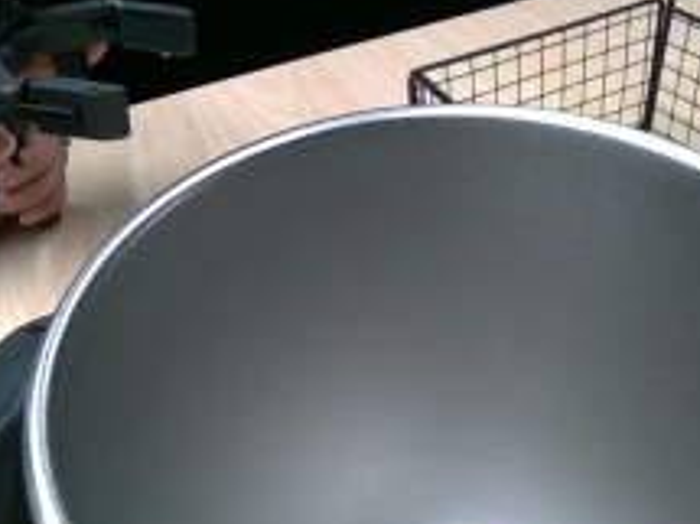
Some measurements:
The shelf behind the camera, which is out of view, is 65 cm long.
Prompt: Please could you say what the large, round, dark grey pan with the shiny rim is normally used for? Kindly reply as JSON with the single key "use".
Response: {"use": "cooking food"}

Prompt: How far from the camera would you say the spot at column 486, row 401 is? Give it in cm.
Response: around 10 centimetres

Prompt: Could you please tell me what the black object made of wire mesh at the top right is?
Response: A wire basket

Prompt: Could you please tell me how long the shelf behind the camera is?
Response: 65 cm

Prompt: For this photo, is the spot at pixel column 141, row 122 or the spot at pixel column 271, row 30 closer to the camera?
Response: the spot at pixel column 141, row 122

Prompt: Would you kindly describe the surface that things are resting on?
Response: Things are resting on a light-coloured surface with a wood grain.

